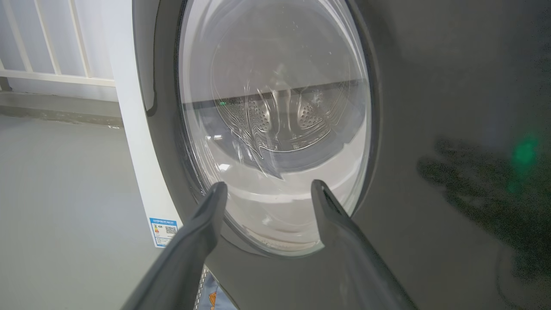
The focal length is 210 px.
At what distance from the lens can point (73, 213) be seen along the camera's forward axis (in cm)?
63.7

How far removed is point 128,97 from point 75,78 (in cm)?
119.5

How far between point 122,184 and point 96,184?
86mm

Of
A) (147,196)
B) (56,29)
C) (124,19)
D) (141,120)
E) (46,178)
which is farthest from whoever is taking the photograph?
(56,29)

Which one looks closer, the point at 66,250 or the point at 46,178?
the point at 66,250

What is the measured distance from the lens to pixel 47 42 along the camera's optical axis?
102.8 centimetres

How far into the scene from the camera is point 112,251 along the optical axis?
0.552 m

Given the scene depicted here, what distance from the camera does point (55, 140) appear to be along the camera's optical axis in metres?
0.968

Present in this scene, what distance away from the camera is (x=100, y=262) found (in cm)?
52.3

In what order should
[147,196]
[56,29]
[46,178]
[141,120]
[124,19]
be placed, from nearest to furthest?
[124,19], [141,120], [147,196], [46,178], [56,29]

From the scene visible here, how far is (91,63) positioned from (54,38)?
0.201m

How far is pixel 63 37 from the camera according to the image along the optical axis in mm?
1024

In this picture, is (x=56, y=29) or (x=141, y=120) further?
(x=56, y=29)

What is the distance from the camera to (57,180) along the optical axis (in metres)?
0.751

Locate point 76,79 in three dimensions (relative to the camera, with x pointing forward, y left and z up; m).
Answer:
(1.141, 1.106, 0.394)

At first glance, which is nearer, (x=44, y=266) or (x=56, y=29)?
(x=44, y=266)

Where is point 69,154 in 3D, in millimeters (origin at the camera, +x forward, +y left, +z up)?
(886, 887, -20)

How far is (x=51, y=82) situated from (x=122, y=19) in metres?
1.453

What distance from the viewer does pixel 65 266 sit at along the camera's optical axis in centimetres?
49.9

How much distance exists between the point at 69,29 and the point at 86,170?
0.771 meters

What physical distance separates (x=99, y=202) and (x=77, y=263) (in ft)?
0.757

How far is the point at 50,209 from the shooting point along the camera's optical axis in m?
0.637

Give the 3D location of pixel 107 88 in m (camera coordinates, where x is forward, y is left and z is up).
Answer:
(1.237, 0.995, 0.369)
